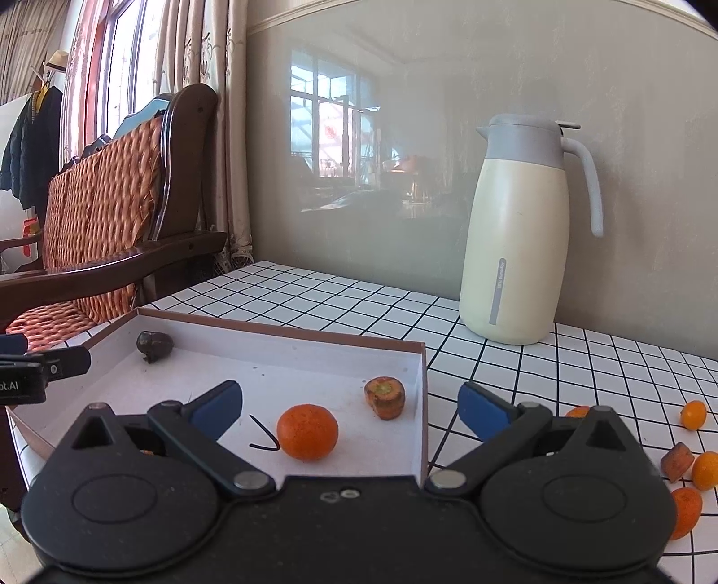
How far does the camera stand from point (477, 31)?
36.3 cm

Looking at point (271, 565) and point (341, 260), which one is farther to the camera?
point (341, 260)

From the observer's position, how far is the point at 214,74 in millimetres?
569

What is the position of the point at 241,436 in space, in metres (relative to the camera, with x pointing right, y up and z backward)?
(-0.085, -0.102, -0.238)

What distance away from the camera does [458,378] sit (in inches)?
12.52

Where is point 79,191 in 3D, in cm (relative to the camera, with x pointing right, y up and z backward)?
(-97.5, 40.9, -86.2)

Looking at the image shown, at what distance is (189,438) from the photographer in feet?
0.224

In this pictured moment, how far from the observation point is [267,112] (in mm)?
613

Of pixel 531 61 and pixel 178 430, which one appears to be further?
pixel 531 61

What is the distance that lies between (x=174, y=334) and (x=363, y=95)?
0.483 m

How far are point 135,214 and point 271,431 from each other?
598mm

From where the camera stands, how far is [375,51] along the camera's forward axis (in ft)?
1.509

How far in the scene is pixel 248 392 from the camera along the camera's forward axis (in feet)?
0.949

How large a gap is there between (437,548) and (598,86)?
22.01 inches

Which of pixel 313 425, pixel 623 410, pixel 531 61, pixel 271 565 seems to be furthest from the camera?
pixel 531 61

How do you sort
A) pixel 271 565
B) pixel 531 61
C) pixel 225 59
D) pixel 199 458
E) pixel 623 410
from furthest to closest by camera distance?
pixel 225 59 → pixel 531 61 → pixel 623 410 → pixel 199 458 → pixel 271 565

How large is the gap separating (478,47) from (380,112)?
20.5cm

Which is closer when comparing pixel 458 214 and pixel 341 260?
pixel 458 214

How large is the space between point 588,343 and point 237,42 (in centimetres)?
85.4

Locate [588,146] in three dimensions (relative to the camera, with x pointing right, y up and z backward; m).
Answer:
(0.340, 0.226, -0.350)

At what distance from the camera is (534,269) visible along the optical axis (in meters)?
0.335

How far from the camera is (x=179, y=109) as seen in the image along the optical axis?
526 mm

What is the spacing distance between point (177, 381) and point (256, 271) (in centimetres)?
35.9
